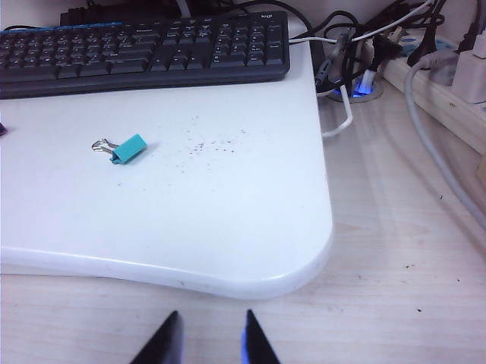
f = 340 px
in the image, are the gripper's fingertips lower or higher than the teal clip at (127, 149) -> lower
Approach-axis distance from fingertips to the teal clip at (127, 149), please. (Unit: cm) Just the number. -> 17.6
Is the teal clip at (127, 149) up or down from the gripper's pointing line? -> down
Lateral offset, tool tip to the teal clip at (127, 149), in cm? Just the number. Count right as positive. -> -8.7
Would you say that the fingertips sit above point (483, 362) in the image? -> yes
